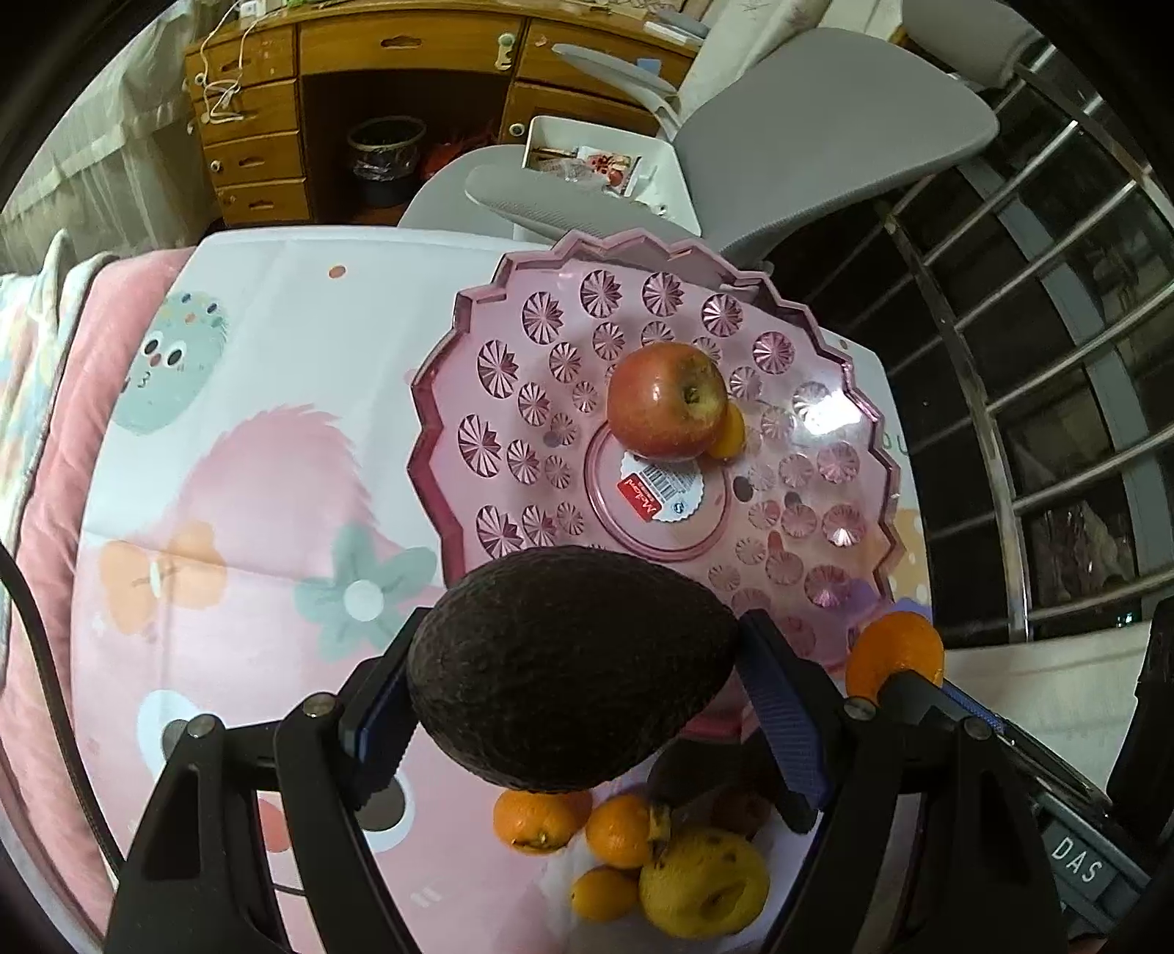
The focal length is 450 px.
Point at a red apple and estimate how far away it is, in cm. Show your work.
Location: (666, 392)
Edges: (608, 386), (723, 415)
Span in the image = √((723 − 608)² + (415 − 386)²) = 119 px
Actual span ≈ 6.3 cm
Depth = focal length × actual span / span in the image = 450 × 6.3 / 119 = 23.8 cm
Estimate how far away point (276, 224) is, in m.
0.872
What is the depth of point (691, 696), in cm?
9.1
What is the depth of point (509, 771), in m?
0.077
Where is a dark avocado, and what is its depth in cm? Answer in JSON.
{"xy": [560, 664], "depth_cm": 8.0}
